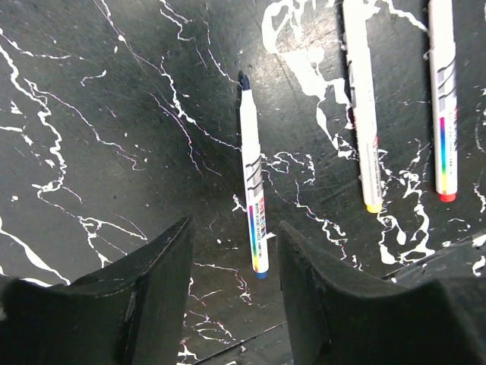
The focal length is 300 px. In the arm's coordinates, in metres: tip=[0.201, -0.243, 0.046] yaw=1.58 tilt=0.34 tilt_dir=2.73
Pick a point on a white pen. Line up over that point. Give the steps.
White pen: at (250, 144)
Spot straight below the gripper: (227, 189)
Gap right in the picture ≈ 0.012 m
Gap up in the picture ≈ 0.032 m
Picture right, in the arm's axes = (cos(yaw), sin(yaw)) = (cos(1.58), sin(1.58)) = (-0.009, 1.000)
Picture up, in the arm's axes = (-sin(yaw), cos(yaw)) = (-1.000, -0.009)
Move = gap right · picture right + gap up · picture up = 0.012 · (-0.009, 1.000) + 0.032 · (-1.000, -0.009) = (-0.032, 0.012) m
New position = tip + move = (0.201, -0.243) + (-0.032, 0.012) = (0.169, -0.231) m
Length of the move = √((-0.032)² + 0.012²) = 0.034 m
Already lined up (within 0.02 m)? 0.034 ≥ 0.02, so no
